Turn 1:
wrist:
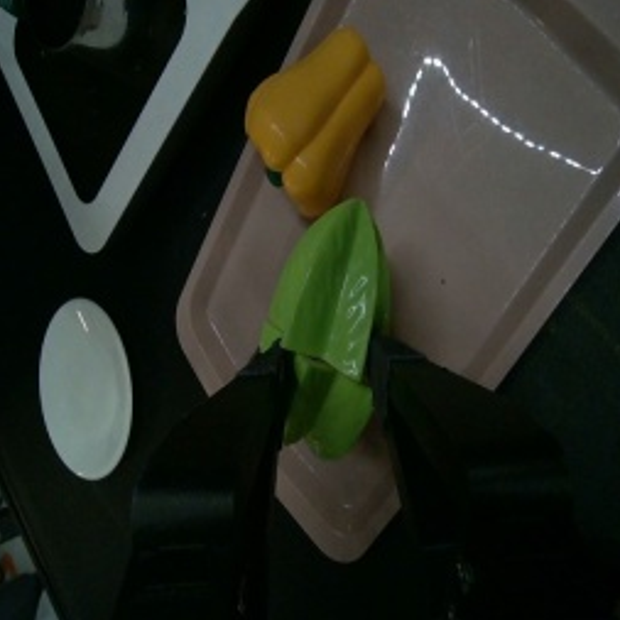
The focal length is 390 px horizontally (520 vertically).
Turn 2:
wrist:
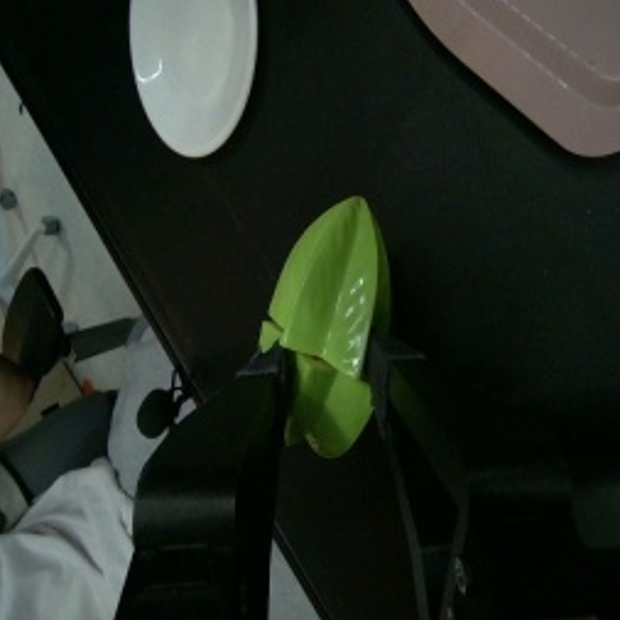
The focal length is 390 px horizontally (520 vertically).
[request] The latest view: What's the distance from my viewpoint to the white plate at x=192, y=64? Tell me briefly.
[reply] Its depth is about 24.1 cm.
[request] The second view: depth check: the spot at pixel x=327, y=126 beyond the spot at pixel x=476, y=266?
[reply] yes
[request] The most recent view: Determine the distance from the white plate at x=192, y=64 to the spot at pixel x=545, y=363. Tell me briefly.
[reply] Best guess: 23.4 cm.
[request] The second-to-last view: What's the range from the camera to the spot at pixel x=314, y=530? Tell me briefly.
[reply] Around 19.9 cm.
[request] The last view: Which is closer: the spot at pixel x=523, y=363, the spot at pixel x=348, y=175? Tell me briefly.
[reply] The spot at pixel x=523, y=363 is in front.
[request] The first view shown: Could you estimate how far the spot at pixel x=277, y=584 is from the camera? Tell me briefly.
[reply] I'd say 22.2 cm.
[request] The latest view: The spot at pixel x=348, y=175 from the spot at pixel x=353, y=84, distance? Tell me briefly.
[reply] It comes to 3.3 cm.
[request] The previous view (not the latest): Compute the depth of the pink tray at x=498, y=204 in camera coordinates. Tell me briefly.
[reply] That's 16.5 cm.
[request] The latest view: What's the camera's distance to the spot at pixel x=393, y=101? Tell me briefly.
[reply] Estimated at 18.0 cm.
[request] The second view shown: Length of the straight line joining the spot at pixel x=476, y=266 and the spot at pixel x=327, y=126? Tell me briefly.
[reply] Roughly 9.2 cm.
